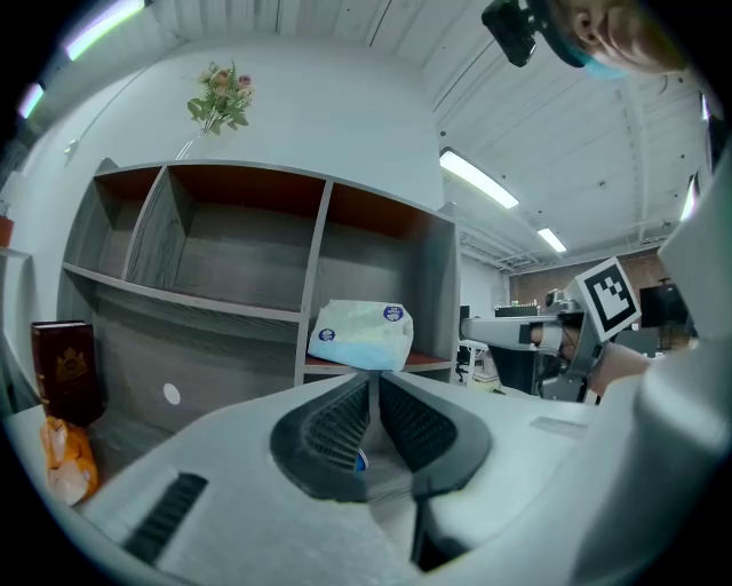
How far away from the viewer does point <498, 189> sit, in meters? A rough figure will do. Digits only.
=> 1.43
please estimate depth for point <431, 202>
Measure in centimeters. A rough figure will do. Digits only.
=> 47
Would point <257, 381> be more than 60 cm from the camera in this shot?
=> No.
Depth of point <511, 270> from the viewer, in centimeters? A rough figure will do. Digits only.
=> 433
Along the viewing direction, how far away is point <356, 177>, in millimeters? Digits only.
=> 395
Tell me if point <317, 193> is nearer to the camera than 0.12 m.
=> No.
